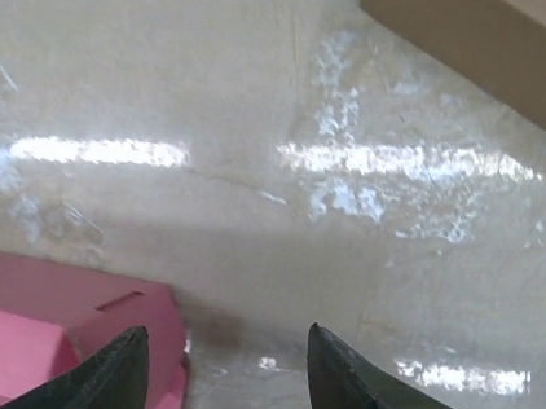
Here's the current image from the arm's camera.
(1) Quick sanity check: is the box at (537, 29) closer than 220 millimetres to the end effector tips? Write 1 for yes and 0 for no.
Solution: 1
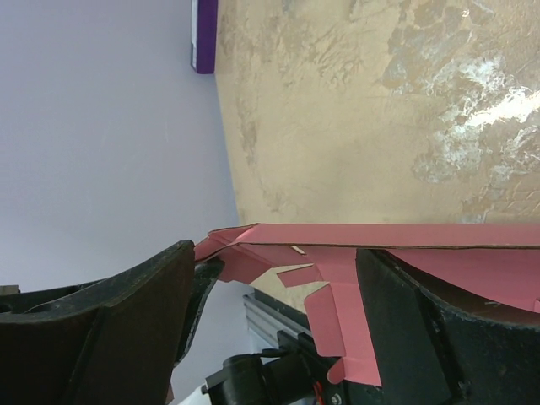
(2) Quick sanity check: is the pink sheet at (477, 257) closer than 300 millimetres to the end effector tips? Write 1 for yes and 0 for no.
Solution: 1
